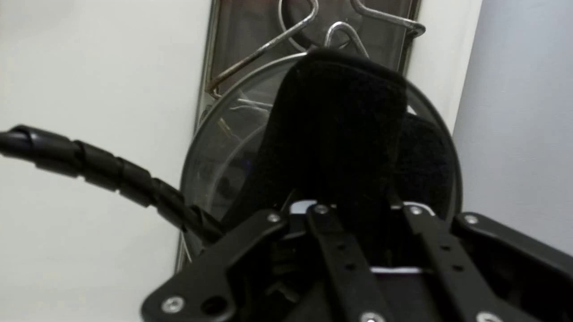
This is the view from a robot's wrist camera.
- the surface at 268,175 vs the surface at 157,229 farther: The surface at 157,229
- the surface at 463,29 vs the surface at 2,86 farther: The surface at 463,29
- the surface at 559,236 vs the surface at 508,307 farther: The surface at 559,236
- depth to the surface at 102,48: 29.4 centimeters
